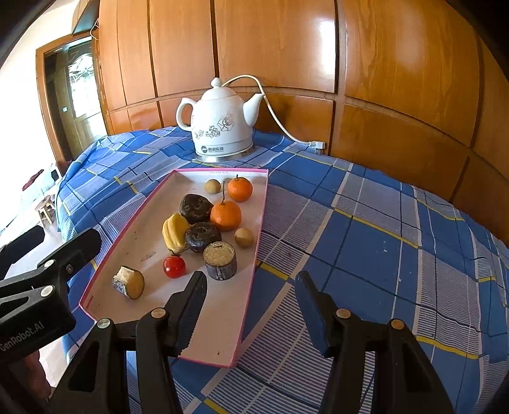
Query: How wide is the dark round fruit located at column 200, row 235, for grasping purposes? Use a full sentence.
Result: Measured across, the dark round fruit located at column 200, row 235 comes to 1.6 inches.
Query: Calculate the distance from the cherry tomato located at column 174, row 265 to the pink-rimmed tray located at column 140, row 247. Use a full sentence.
Result: The real-world distance between the cherry tomato located at column 174, row 265 and the pink-rimmed tray located at column 140, row 247 is approximately 3.4 inches.
Query: Of the white electric kettle located at column 223, row 121 and the dark round fruit located at column 200, row 235, which is a longer way from the camera? Use a full sentence.
Result: In terms of distance to the camera, between the white electric kettle located at column 223, row 121 and the dark round fruit located at column 200, row 235 the larger belongs to the white electric kettle.
Query: If I'm looking through this camera, how far away is the pink-rimmed tray located at column 140, row 247? Use a full sentence.
Result: The camera's distance to the pink-rimmed tray located at column 140, row 247 comes out to 9.6 inches.
